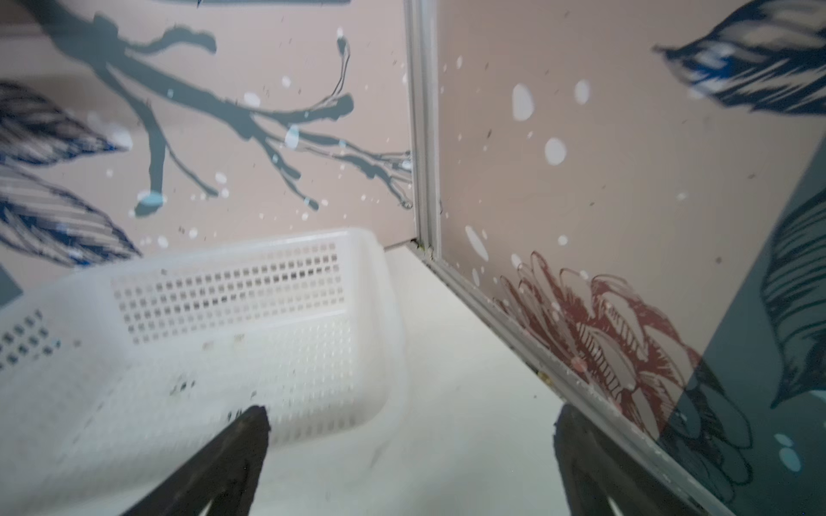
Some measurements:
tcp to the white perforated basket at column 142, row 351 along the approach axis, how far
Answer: I'd say 20.0 cm.
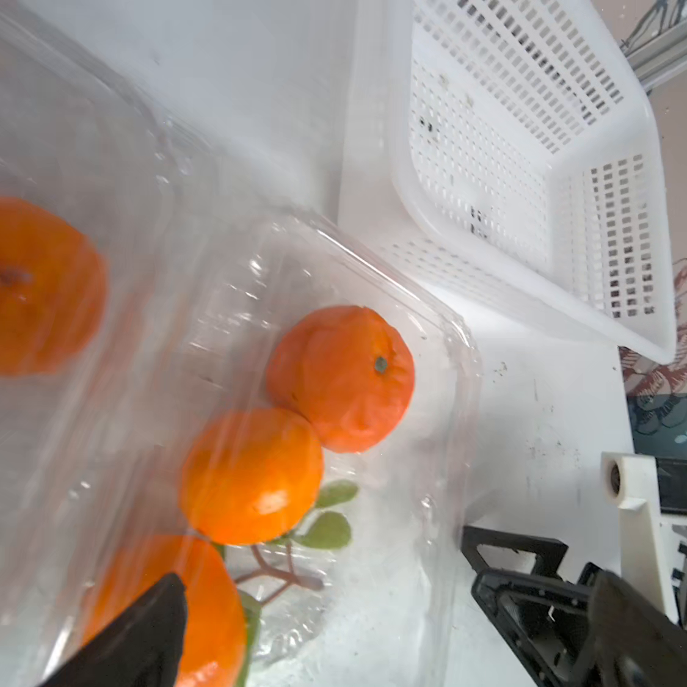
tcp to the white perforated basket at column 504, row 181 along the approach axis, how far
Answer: I'd say 38.7 cm.
